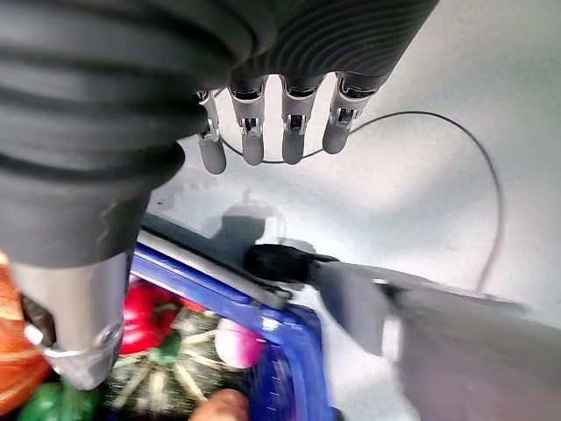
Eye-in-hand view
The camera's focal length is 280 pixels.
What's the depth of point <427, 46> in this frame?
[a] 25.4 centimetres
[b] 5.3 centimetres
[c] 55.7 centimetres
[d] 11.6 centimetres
c
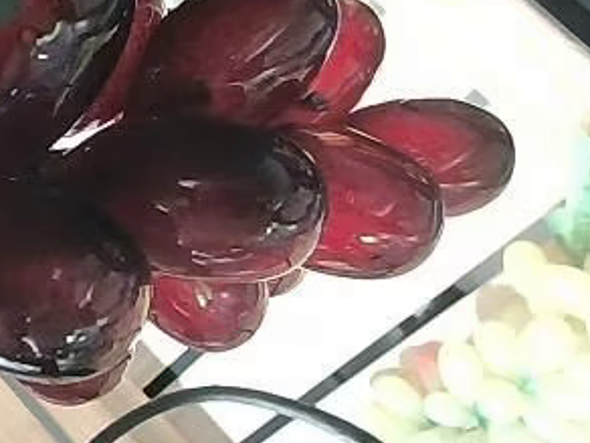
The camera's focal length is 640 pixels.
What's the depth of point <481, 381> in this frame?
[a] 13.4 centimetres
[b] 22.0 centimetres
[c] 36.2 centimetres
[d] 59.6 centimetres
c
